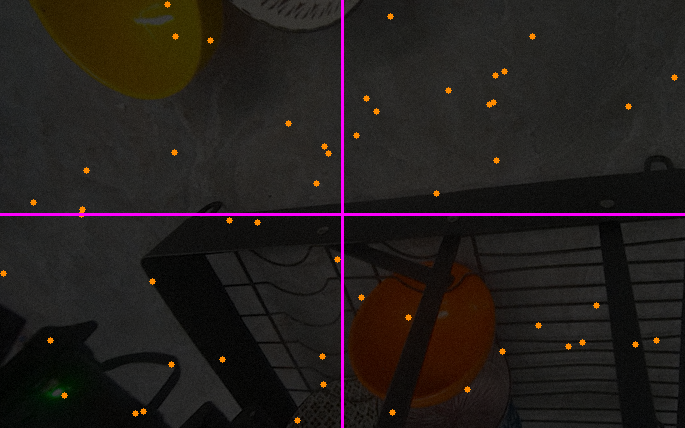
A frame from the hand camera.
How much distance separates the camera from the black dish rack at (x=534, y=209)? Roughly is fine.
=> Roughly 247 millimetres
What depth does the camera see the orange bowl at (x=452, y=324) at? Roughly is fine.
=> Roughly 329 millimetres
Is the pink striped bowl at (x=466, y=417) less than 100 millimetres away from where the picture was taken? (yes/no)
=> No
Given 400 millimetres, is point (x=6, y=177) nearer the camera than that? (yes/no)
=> No
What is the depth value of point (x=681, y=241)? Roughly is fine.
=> Roughly 265 millimetres
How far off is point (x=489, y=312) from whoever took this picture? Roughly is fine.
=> Roughly 302 millimetres
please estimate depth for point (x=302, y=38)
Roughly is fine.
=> Roughly 320 millimetres
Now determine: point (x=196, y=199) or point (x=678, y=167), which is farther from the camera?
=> Point (x=196, y=199)
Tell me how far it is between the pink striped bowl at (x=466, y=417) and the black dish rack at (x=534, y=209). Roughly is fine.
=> Roughly 174 millimetres
